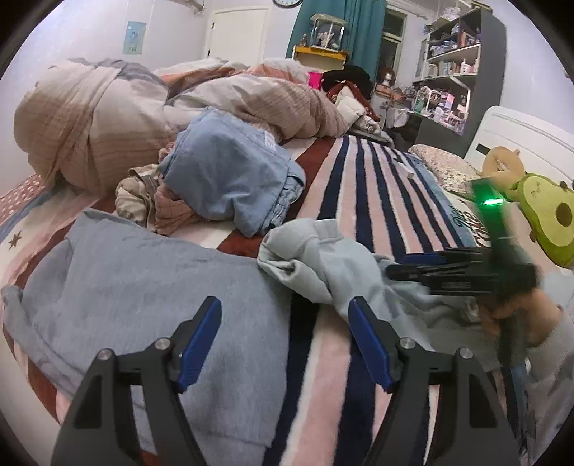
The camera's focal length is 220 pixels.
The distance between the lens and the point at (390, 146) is 165.2 cm.
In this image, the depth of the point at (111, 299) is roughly 14.6 cm.
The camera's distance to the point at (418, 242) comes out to 37.5 cm.
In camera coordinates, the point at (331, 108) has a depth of 77.8 cm.
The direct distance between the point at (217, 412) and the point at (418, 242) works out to 42.2 cm.
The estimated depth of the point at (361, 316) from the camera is 9.6 cm.
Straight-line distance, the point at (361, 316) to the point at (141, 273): 19.5 cm.
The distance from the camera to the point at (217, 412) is 9.9 cm.
